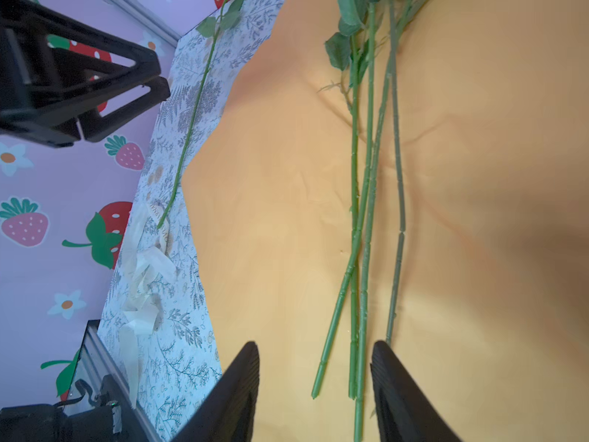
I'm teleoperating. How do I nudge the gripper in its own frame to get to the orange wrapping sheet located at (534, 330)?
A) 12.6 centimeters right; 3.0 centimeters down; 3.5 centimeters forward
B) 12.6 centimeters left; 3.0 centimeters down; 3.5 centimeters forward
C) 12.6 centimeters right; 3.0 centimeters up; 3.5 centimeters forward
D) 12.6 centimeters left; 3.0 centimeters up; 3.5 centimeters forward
A)
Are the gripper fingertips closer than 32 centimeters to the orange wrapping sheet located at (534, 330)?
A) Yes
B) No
A)
